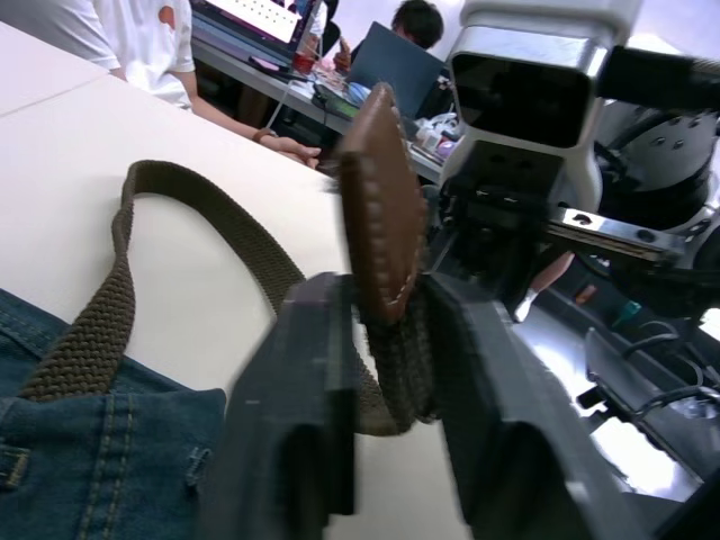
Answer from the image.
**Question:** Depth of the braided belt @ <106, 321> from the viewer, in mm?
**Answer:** Approximately 236 mm.

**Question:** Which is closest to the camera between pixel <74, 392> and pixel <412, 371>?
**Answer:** Pixel <412, 371>.

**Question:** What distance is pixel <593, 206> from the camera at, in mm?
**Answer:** Approximately 181 mm.

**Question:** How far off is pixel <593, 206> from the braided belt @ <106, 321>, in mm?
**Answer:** Approximately 244 mm.

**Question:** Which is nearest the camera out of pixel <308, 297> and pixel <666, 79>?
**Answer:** Pixel <308, 297>.

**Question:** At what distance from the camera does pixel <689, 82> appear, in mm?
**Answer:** Approximately 120 mm.

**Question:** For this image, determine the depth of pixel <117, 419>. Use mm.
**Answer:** Approximately 193 mm.

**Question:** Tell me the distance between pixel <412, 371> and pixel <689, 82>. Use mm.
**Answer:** Approximately 111 mm.

